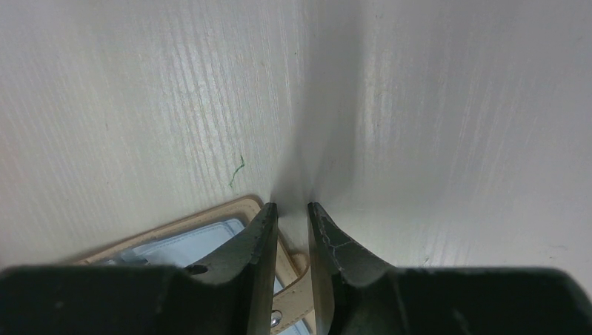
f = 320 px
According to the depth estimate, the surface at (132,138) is 138 mm from the camera.
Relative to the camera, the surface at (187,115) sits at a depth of 132 mm.
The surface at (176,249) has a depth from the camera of 169 mm.
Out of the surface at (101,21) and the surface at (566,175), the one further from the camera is the surface at (566,175).
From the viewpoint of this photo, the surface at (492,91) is 122 mm away.
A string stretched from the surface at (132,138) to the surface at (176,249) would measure 64 mm.
